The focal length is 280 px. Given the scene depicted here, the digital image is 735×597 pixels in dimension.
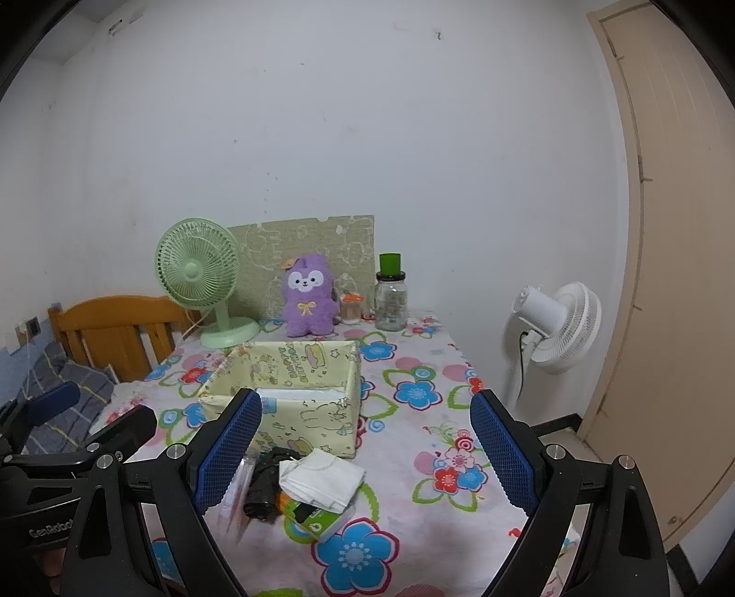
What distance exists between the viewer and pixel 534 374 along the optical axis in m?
0.95

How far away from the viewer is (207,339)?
0.66 m

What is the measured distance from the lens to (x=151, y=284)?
0.74 metres

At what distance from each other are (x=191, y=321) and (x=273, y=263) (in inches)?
12.65

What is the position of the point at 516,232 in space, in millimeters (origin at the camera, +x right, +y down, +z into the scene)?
(472, -259, 770)

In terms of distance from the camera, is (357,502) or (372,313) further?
(372,313)

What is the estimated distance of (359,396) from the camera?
0.39 metres

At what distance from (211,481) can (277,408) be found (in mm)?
243

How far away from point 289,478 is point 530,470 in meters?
0.24

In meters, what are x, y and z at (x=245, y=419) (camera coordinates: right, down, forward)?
(-0.045, 0.039, 0.095)

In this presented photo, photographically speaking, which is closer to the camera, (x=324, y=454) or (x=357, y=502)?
(x=357, y=502)

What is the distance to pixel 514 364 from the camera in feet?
3.06

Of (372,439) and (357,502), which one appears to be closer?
(357,502)

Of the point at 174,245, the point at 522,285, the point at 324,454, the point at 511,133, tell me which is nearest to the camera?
the point at 324,454

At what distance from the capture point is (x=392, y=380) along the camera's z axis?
49.7cm

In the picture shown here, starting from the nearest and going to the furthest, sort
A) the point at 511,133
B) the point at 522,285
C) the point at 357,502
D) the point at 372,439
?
the point at 357,502 < the point at 372,439 < the point at 511,133 < the point at 522,285

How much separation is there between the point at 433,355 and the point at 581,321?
0.42m

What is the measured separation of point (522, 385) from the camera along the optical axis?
0.78 metres

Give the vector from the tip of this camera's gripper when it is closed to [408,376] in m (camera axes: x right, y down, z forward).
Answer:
(0.078, 0.077, 0.376)

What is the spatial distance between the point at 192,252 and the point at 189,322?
1.087 feet

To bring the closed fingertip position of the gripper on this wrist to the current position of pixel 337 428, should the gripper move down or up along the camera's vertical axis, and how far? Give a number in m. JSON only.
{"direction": "down", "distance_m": 0.093}

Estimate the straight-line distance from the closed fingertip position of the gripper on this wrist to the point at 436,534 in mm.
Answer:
217

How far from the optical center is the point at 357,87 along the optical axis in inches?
23.61

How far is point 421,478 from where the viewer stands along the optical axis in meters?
0.29

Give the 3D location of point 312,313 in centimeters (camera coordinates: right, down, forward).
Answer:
(-12.7, -0.2, 67.5)

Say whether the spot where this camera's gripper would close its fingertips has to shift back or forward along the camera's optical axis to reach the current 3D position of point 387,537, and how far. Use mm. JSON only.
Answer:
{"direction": "forward", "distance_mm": 90}

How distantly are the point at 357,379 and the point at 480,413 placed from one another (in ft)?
0.97
